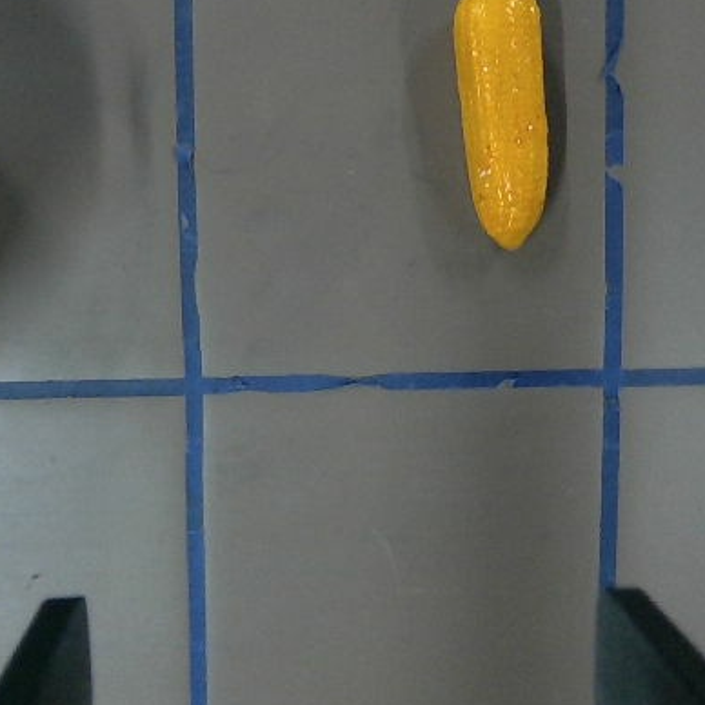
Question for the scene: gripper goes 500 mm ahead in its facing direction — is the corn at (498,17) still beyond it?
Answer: no
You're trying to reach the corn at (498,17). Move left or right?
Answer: right
